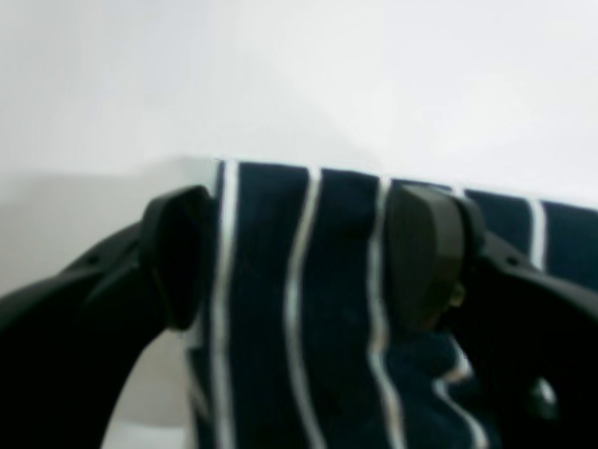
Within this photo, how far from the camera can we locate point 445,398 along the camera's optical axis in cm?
10.3

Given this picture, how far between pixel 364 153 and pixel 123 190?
8.3 centimetres

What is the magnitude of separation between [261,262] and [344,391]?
4.8cm

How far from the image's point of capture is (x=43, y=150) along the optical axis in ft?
0.38

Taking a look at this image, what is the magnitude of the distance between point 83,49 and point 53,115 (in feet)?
0.08

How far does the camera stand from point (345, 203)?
105 millimetres

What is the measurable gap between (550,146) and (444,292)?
0.273ft

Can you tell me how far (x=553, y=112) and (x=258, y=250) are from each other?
0.11 meters

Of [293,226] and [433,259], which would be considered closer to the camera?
[433,259]

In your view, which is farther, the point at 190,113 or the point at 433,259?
the point at 190,113

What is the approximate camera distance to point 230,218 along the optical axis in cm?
10.3

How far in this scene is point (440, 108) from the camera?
11.6cm

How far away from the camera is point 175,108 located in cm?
11.5

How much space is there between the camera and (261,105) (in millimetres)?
115

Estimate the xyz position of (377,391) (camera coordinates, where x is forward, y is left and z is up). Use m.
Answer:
(0.104, -0.025, -0.052)

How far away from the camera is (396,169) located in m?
0.12

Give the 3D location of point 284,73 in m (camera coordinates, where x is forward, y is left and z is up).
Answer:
(0.114, 0.005, 0.051)

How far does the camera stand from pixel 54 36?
112 millimetres

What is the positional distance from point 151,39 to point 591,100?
0.501 ft

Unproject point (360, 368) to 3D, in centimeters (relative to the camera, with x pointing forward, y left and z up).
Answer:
(10.4, -1.9, -4.5)
